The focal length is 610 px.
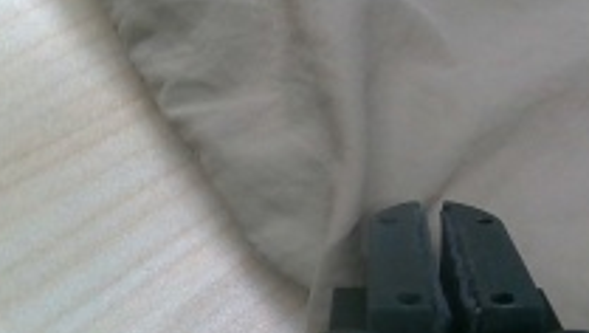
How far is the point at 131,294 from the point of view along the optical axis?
4.23 inches

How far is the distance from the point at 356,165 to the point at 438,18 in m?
0.055

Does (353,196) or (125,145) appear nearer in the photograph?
(353,196)

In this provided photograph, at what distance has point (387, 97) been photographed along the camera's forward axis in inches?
4.73

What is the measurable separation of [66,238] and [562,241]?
9.0 cm

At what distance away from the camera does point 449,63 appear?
0.432 ft

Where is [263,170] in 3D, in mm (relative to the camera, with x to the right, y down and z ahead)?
(-5, 1, 100)

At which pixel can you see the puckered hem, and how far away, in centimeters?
[339, 218], 9.7 centimeters

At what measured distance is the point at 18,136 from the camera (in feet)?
0.401

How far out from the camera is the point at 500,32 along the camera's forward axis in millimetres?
142

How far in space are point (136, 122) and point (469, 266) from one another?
7.1 cm

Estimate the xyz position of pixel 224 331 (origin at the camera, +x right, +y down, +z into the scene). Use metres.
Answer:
(-0.012, 0.028, 0.105)

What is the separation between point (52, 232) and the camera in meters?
0.113

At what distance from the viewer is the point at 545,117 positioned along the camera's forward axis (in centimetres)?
12.8

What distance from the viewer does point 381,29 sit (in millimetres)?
130

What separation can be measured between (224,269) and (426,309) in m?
0.047

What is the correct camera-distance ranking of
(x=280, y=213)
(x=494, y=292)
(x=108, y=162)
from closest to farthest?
(x=494, y=292) < (x=280, y=213) < (x=108, y=162)

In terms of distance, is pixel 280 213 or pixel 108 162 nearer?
pixel 280 213
